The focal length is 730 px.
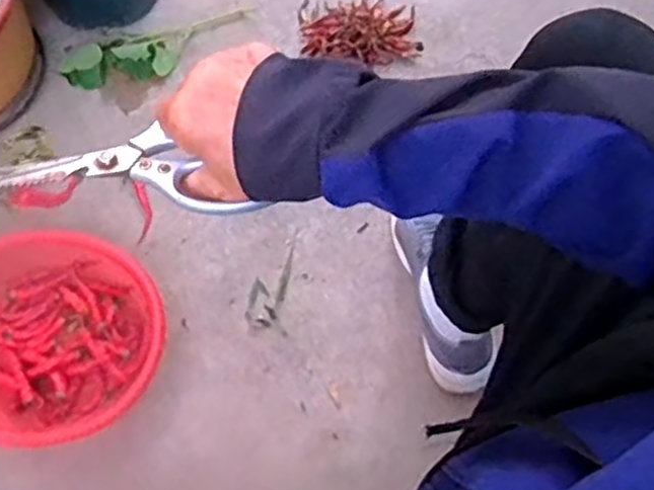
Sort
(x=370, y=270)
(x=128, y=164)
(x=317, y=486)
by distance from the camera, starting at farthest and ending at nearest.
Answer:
1. (x=370, y=270)
2. (x=317, y=486)
3. (x=128, y=164)

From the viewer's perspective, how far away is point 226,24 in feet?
3.65

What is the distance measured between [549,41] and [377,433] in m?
0.53

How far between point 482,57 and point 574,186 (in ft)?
2.69

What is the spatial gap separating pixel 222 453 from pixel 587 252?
0.61 meters

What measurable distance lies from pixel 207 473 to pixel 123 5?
689mm

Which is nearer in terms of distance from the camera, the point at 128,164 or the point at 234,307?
the point at 128,164

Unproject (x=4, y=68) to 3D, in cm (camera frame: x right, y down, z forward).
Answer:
(-45.1, -24.6, 98.1)

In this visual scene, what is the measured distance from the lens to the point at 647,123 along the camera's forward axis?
36.2 centimetres

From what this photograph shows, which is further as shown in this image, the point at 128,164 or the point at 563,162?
the point at 128,164

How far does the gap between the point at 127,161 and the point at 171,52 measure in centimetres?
67.7

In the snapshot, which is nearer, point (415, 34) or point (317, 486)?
point (317, 486)

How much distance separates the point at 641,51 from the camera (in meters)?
0.54

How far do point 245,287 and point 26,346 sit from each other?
0.925 feet

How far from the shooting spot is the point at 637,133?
356 mm

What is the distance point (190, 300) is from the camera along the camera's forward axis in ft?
3.15

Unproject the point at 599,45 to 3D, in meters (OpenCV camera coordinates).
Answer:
(0.208, -0.153, 0.553)

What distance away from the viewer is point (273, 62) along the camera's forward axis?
0.42 metres

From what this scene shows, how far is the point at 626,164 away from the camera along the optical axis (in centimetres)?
36.2

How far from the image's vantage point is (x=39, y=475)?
911 millimetres

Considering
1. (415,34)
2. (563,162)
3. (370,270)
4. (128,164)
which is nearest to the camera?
(563,162)

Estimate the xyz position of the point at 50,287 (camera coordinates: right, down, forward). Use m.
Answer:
(-0.359, 0.053, 0.951)

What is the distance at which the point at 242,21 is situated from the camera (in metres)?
1.12
